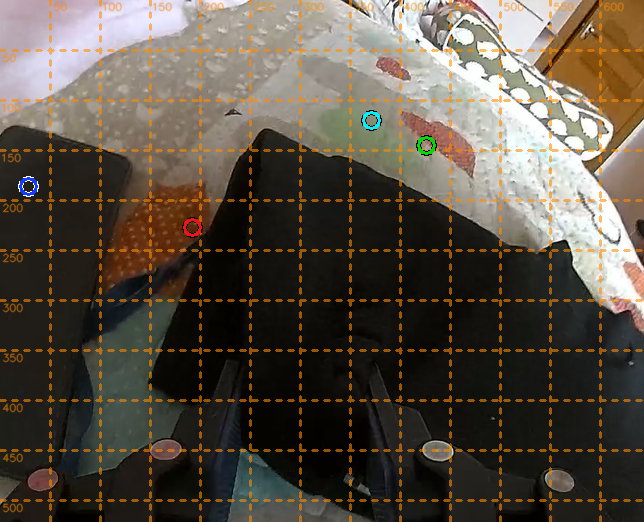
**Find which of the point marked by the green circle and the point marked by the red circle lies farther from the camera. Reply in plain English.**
the point marked by the green circle

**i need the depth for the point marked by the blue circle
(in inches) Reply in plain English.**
5.8 in from the camera.

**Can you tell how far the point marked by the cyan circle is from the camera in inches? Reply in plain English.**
About 13.7 in from the camera.

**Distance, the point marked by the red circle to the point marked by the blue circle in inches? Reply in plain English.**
Straight line: 3.2 in.

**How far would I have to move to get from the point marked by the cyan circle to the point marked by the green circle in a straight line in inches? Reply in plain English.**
That's roughly 2.3 in.

